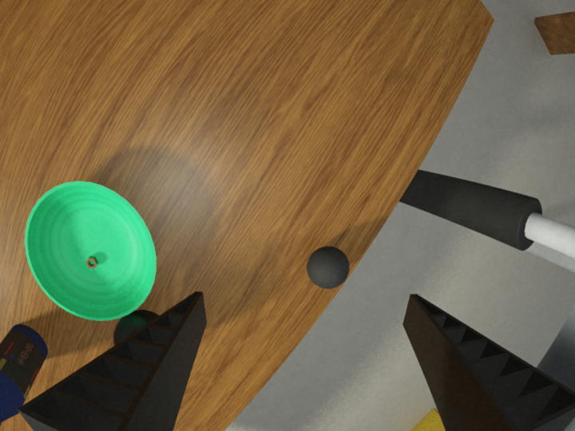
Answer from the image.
The distance from the camera to the point at (x=266, y=195) comes out to 25.8 cm.
The scene depth at the bottle seen at (x=19, y=367) is 17.2 cm.
The bowl seen at (x=85, y=234) appears at a camera distance of 21.6 cm.
Compared with the ball seen at (x=327, y=267), the point at (x=380, y=359) is farther from the lens by 115.7 cm.
The straight-line distance between the ball seen at (x=327, y=267) and the nut seen at (x=90, y=264) is 21.1 cm.
